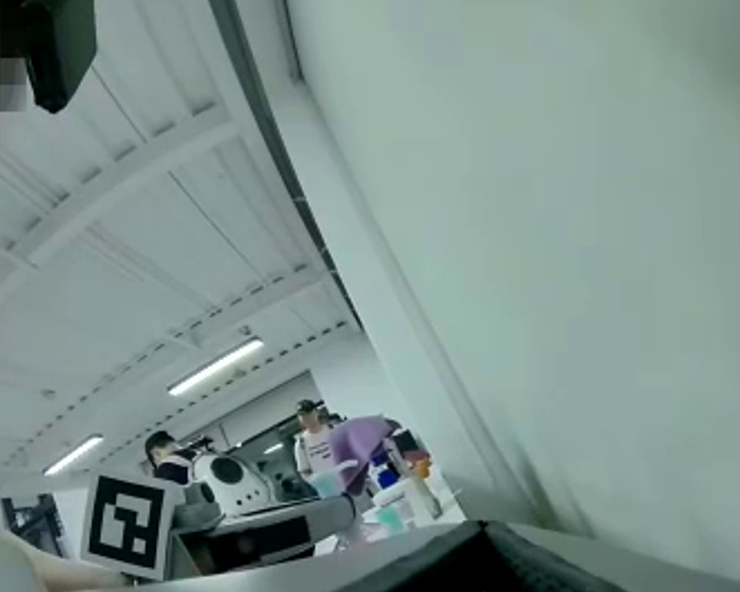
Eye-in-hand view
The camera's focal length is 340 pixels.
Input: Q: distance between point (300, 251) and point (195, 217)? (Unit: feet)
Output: 3.4
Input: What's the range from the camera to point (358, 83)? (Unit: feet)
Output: 2.3
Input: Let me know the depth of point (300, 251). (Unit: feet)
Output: 10.8
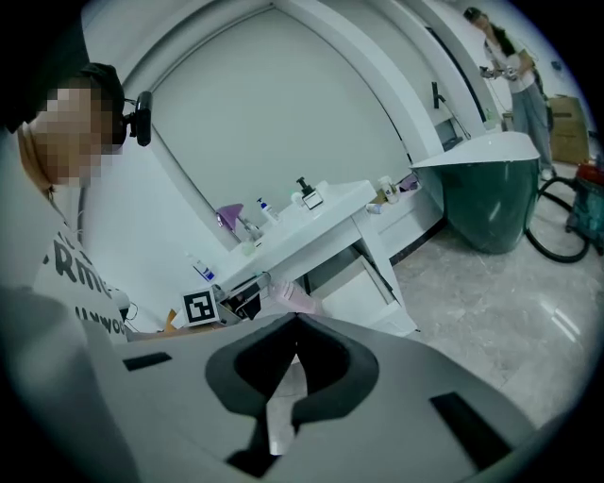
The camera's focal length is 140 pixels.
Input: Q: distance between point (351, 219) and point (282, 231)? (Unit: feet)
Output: 1.1
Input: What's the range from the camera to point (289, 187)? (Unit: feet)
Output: 3.1
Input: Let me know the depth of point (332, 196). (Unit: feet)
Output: 1.7
